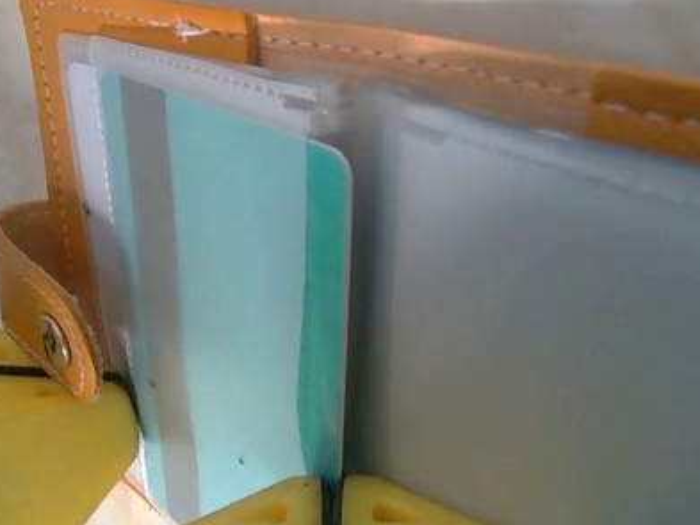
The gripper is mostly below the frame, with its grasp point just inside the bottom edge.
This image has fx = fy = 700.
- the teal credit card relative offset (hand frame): Left 1.3 cm; up 3.8 cm; forward 1.6 cm.
